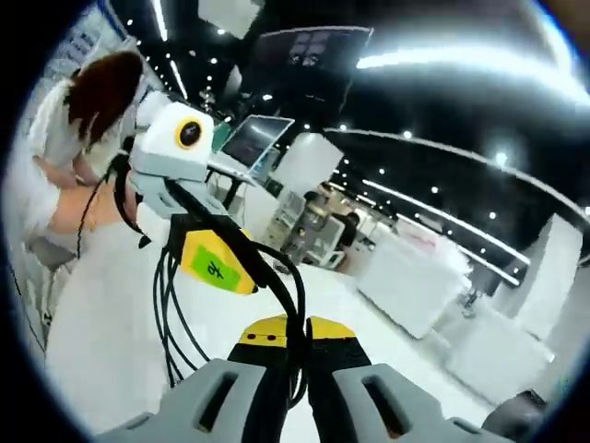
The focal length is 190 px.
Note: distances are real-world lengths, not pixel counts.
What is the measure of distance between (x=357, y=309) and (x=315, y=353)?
22.86 inches

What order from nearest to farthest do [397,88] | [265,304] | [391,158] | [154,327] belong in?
[154,327] → [265,304] → [397,88] → [391,158]

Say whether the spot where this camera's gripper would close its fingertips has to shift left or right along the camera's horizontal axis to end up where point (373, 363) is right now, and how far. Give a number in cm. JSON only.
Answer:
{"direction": "right", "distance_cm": 13.6}

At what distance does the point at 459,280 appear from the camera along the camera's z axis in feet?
1.47

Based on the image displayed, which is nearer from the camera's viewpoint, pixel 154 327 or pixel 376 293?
pixel 154 327

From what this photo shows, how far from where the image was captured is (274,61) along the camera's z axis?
2.030ft

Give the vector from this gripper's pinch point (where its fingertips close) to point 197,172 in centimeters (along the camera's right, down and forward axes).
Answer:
(-11.4, -10.3, 3.4)

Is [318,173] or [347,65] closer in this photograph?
[347,65]

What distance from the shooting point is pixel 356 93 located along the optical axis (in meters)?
2.72

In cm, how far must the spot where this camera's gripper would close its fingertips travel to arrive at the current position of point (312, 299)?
39.9

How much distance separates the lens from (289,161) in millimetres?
4869

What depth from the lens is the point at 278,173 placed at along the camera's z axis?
4893 millimetres

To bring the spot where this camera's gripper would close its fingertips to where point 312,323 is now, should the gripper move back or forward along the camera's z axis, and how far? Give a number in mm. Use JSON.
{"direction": "back", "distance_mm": 33}

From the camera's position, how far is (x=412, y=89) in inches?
72.81

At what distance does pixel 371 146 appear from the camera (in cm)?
411.5

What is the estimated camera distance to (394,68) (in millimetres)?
1709

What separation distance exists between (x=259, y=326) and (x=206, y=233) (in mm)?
61

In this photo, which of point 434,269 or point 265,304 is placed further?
point 434,269

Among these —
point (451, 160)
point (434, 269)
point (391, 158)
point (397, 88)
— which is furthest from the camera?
point (391, 158)

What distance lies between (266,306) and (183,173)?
304mm

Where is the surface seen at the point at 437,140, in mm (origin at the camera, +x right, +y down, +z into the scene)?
(2100, -1292, 2380)

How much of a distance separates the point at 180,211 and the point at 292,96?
67.8cm

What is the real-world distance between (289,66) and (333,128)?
4273mm

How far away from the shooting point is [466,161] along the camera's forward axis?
2.23 m

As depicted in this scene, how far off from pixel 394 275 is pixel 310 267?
323 millimetres

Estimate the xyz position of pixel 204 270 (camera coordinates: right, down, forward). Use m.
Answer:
(-0.058, 0.028, 0.099)

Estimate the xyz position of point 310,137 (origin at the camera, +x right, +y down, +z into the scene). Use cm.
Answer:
(13.0, -221.5, 474.9)
